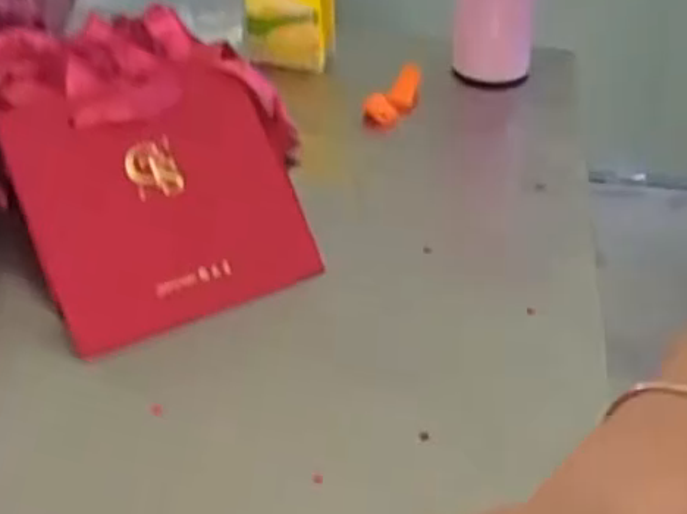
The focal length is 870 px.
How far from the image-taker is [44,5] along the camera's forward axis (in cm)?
62.4

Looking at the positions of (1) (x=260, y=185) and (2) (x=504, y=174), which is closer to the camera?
(1) (x=260, y=185)

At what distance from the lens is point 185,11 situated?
75.8cm

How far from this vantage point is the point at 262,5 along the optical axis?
0.688 metres

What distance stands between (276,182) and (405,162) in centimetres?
12.3

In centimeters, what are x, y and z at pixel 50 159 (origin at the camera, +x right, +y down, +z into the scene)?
(-15.7, -5.3, 47.8)

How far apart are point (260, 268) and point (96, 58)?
0.541ft

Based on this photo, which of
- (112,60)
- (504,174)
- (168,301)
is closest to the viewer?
(168,301)

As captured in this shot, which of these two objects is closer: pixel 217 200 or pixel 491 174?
pixel 217 200

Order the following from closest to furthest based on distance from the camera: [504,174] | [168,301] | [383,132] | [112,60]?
1. [168,301]
2. [112,60]
3. [504,174]
4. [383,132]

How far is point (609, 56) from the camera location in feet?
2.543

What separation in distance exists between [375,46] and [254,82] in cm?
28.1

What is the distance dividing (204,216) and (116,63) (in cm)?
11.4

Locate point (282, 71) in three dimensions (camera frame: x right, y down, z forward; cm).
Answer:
(-4.9, -15.2, 70.9)

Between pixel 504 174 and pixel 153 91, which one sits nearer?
pixel 153 91

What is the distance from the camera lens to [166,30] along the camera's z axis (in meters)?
0.575

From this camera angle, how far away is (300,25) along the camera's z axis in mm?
695

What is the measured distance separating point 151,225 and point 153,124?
5.9 cm

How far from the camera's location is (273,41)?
0.715m

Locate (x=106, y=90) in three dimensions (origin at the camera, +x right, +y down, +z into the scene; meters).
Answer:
(-0.133, -0.094, 0.496)

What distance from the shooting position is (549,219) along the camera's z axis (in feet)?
1.962

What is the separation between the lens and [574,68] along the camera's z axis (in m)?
0.792

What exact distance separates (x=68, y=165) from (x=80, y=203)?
22 mm
